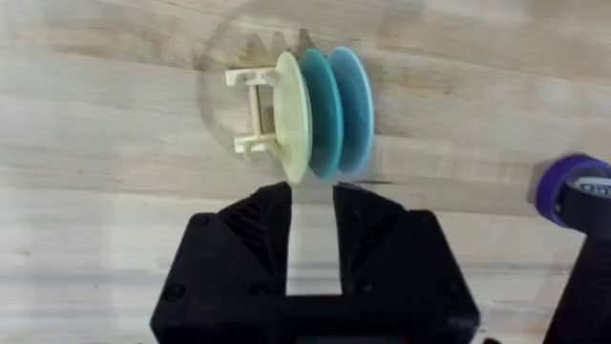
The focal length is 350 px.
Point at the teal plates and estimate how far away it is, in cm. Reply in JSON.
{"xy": [333, 105], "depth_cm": 26.3}
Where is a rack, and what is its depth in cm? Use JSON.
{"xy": [255, 110], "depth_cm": 35.9}
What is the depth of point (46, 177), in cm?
35.1
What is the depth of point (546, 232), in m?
0.492
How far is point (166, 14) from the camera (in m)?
0.323
